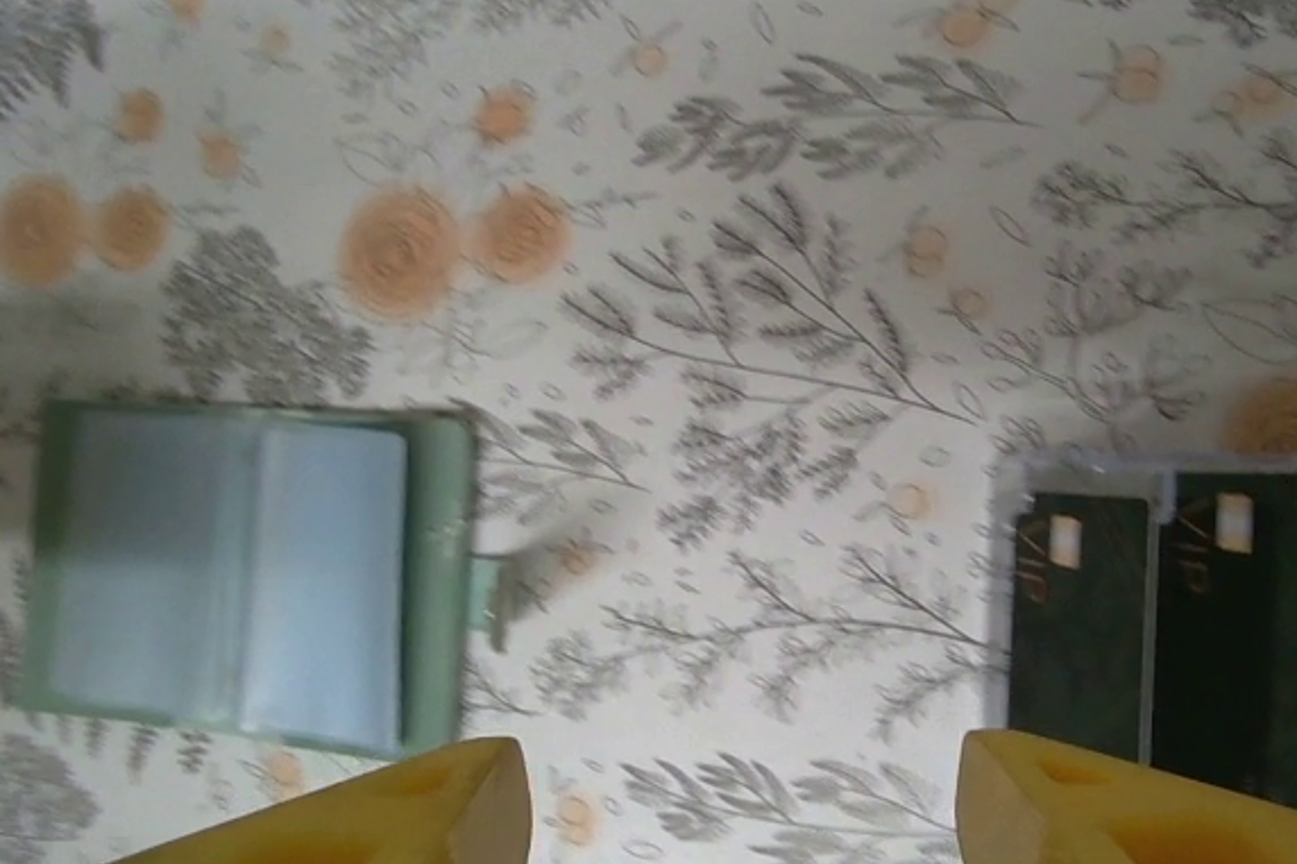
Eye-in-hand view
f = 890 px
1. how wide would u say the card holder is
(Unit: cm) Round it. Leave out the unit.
10
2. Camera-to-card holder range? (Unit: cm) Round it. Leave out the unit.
28
